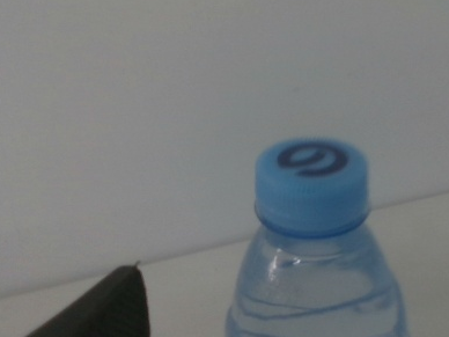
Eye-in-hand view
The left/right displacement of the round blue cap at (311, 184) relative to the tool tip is 14 millimeters to the right.
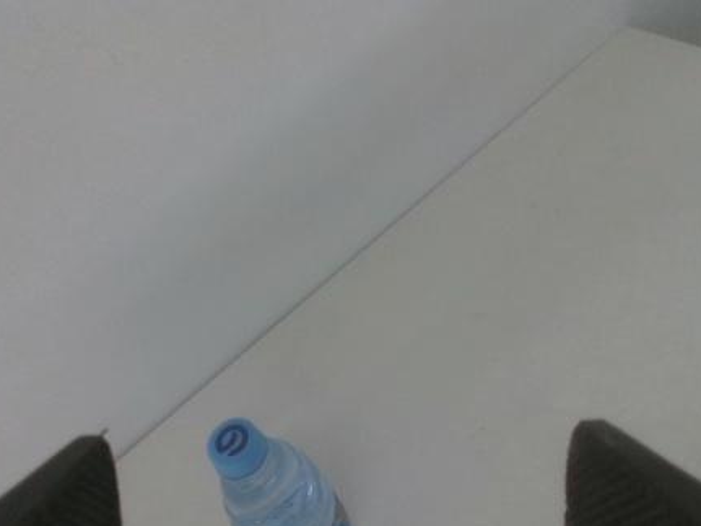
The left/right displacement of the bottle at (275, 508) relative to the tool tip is 30 millimeters to the left.
